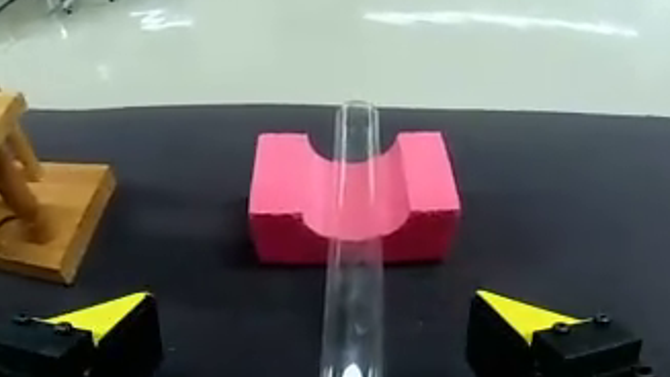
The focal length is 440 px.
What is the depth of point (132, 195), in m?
0.21
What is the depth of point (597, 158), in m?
0.23
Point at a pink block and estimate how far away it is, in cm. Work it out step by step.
Location: (400, 193)
Edge pixels: (250, 198), (457, 198)
Apparent size = 457 - 250 = 207 px
Physical size ≈ 7.8 cm
Depth = focal length · physical size / apparent size = 440 · 7.8 / 207 = 16.6 cm
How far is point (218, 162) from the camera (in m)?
0.23
